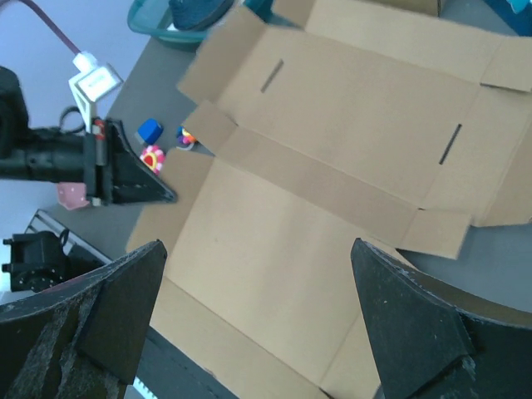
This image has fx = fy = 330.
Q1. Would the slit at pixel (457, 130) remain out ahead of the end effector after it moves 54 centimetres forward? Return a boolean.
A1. false

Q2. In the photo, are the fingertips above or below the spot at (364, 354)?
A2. above

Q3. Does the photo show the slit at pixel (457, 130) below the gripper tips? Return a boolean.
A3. false

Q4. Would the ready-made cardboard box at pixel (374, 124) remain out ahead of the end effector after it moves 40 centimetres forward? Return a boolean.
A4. false

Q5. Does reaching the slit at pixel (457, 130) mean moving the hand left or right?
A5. right

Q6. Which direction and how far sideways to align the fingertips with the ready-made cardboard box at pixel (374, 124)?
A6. 0.155 metres to the right

